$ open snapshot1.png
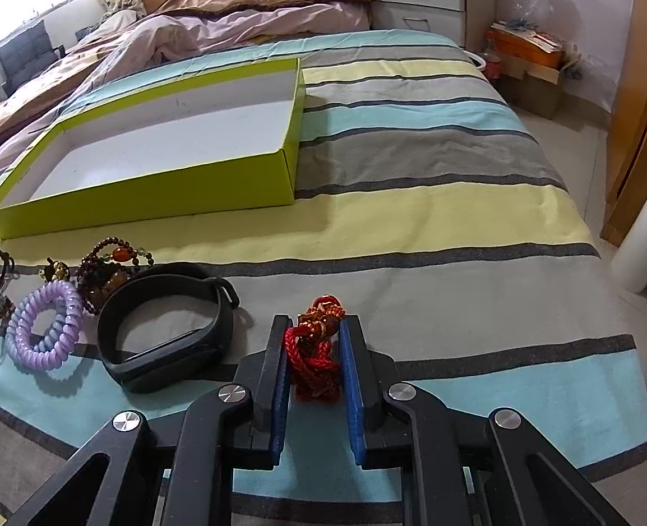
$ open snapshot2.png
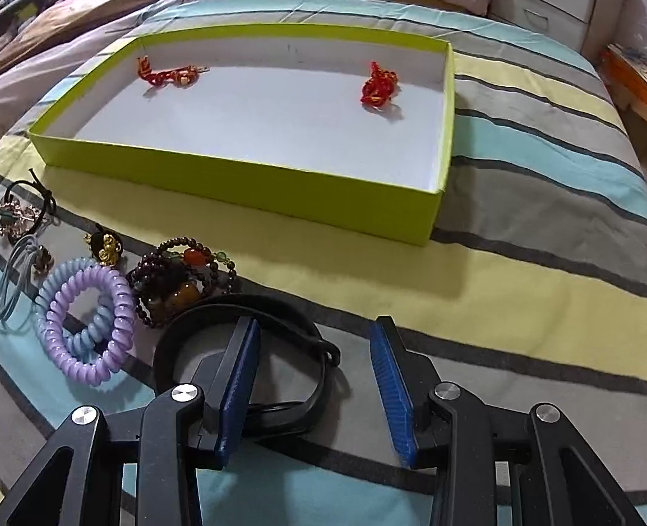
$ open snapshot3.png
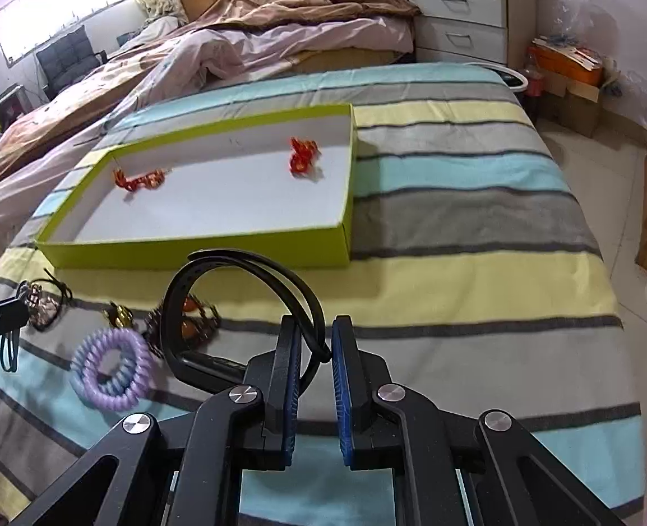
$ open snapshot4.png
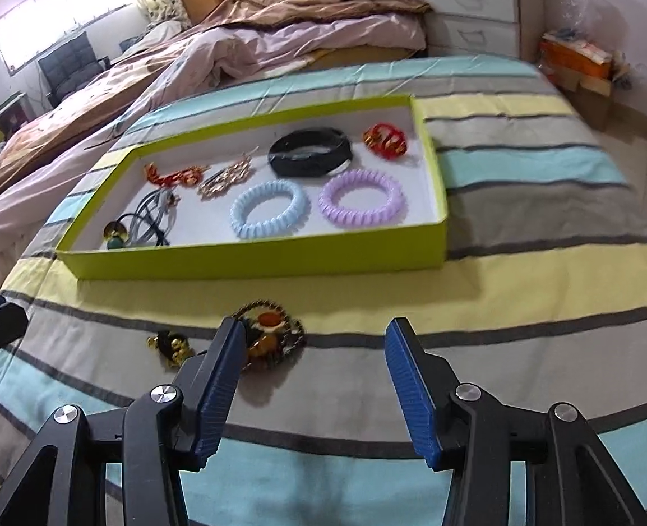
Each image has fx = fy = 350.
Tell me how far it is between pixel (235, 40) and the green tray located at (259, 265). 832 millimeters.
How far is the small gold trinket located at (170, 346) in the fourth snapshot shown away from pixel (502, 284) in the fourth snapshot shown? 176 millimeters.
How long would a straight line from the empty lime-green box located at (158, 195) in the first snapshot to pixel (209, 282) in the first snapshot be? 71 millimeters.
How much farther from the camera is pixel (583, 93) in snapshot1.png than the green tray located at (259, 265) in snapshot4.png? 837 millimeters.
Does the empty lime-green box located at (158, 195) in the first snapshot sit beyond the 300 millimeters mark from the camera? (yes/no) No.
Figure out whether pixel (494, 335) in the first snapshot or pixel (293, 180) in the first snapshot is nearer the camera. Pixel (494, 335) in the first snapshot.
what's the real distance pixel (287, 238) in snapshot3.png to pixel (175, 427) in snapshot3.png 127 millimeters.
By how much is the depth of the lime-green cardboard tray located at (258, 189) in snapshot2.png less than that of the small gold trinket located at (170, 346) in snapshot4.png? 25 millimeters.
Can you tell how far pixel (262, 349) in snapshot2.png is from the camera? 126 millimeters.
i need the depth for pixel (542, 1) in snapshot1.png 876 millimeters.
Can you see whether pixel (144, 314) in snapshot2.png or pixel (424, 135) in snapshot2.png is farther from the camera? Pixel (424, 135) in snapshot2.png.
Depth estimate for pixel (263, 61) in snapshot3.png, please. 872 millimeters.
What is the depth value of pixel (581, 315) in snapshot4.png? 136 millimeters.
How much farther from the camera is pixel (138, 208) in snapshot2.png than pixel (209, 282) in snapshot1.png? 28 millimeters.
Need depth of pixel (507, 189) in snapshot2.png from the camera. 158 millimeters.
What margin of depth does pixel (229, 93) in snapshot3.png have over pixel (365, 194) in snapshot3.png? 192 millimeters.
